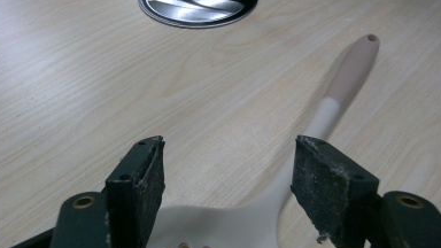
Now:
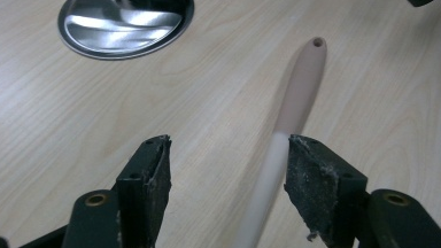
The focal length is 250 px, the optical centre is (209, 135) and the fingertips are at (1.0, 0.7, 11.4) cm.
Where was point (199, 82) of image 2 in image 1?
[255, 55]
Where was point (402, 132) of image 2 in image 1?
out of view
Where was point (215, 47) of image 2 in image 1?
[273, 31]
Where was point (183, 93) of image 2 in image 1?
[240, 61]
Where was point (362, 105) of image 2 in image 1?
[408, 96]
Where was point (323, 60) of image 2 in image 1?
[374, 54]
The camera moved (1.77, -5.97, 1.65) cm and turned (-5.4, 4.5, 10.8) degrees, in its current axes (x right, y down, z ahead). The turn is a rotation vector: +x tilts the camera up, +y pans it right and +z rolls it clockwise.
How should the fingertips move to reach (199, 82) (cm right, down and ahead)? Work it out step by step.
Match in image 1: (255, 55)
Lens distortion: small
Corrected for the turn = (255, 55) rotated by (5.4, -4.5, -10.8) degrees = (218, 23)
Shift in y = 23 - 82 = -59 px
Pixels from centre = 23 - 135 = -112 px
Depth = (focal length * move down - pixels from centre * move ahead) / shift = (250 * (-5.97) - (-112) * 1.65) / (-59) = (-1492.5 - (-184.8)) / (-59) = -1307.7 / (-59) = 22.2 cm
Right of the camera = (x - centre x) * depth / focal length = (199 - 209) * 22.2 / 250 = -0.9 cm
Down from the camera = (y - centre y) * depth / focal length = (82 - 135) * 22.2 / 250 = -4.7 cm
From the fingertips = (right, down, depth) - fingertips = (-0.9, -4.7, 22.2) - (1.0, 0.7, 11.4) = (-1.9, -5.4, 10.8) cm
Between the fingers? no
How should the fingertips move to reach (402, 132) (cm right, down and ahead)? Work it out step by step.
Match in image 1: out of view, so can't triangulate
Depth by eye ≈ 19.4 cm
Right of the camera ≈ 15.2 cm
Down from the camera ≈ -0.2 cm
From the fingertips = (right, down, depth) - fingertips = (15.2, -0.2, 19.4) - (1.0, 0.7, 11.4) = (14.2, -0.9, 8.0) cm
Between the fingers? no
